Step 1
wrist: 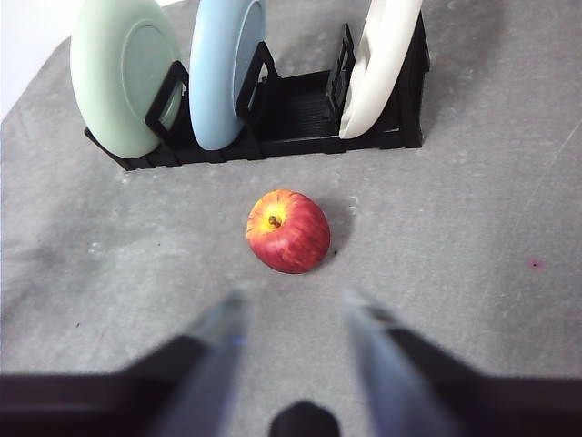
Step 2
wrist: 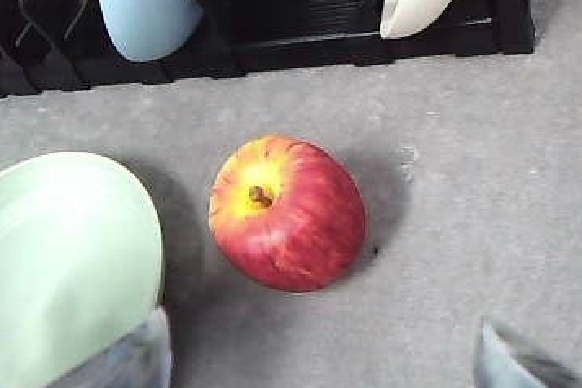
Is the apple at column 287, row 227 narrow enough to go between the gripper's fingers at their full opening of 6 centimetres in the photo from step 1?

no

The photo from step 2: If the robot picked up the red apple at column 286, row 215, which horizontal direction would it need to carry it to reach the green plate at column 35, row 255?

left

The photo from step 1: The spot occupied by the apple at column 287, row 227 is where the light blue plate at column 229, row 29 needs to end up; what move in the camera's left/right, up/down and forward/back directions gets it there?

right by 5.0 centimetres, down by 16.9 centimetres and back by 1.8 centimetres

